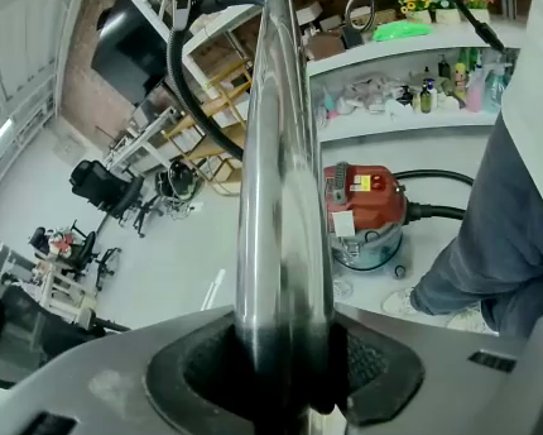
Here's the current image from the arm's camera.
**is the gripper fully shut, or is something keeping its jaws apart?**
it's closed around something, which keeps the jaws from shutting all the way.

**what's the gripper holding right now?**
a shiny metal tube

**How far from the camera would you say the spot at pixel 428,242 is?**
67.2 cm

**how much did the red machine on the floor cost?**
i can't tell what it cost from a photo.

